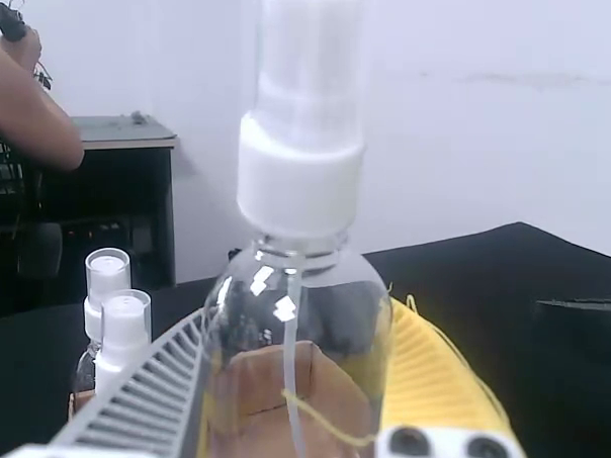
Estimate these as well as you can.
The scene depth at point (186,294) is 47.1 centimeters.
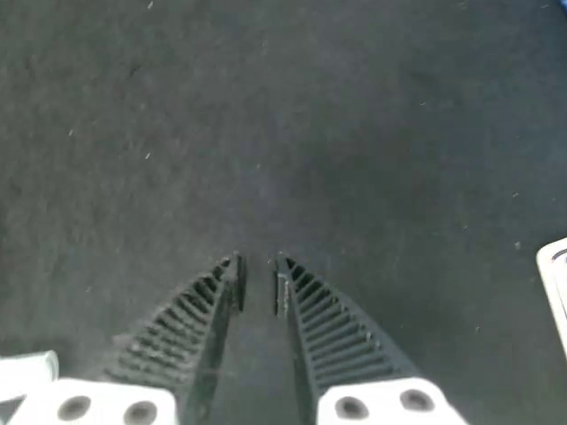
The scene depth at point (548,149) is 22.0 centimeters.
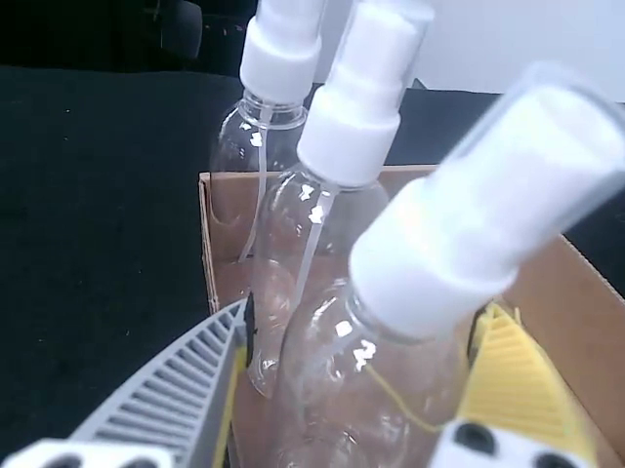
The scene depth at point (621,380) is 18.6 centimeters.
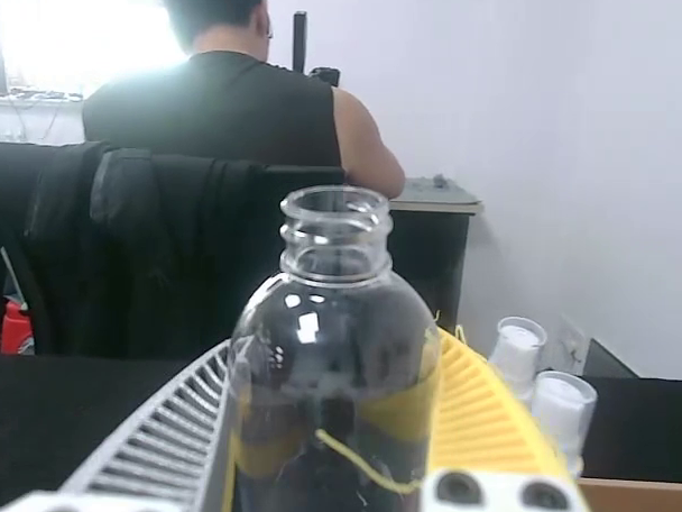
The scene depth at point (607,47) is 136.0 centimeters.
